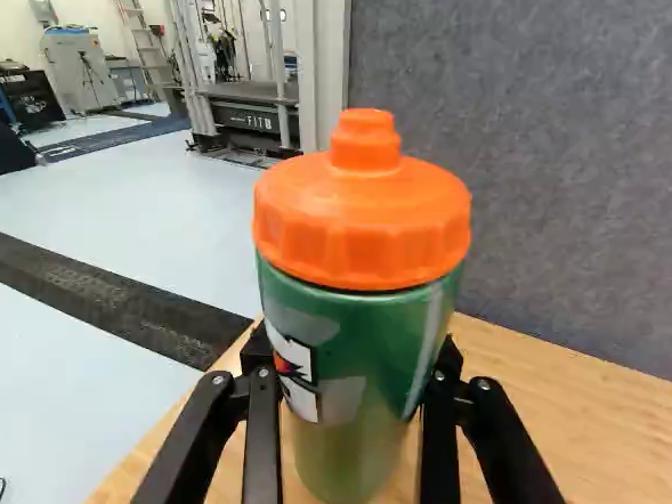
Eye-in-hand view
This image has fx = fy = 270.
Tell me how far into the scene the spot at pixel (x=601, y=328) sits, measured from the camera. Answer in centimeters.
26.9 centimeters
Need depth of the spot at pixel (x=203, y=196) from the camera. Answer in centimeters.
215.5 centimeters
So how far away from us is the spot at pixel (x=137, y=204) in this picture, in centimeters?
202.8 centimeters
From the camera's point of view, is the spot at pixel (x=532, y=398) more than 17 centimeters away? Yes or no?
yes
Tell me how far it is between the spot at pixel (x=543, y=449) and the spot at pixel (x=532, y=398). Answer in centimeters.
4.3 centimeters
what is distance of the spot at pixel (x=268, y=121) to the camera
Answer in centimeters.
232.0 centimeters
